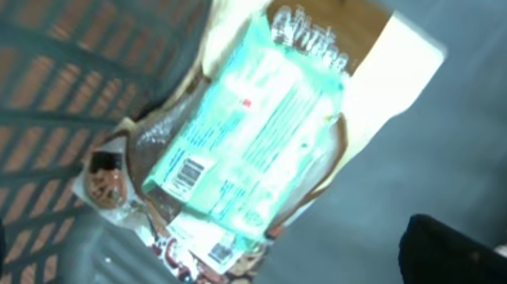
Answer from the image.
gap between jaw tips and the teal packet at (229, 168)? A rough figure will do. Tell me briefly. Estimated at 15 centimeters.
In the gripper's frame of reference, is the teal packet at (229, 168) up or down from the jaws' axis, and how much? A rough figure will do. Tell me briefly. It's 8 centimeters down in the gripper's frame.
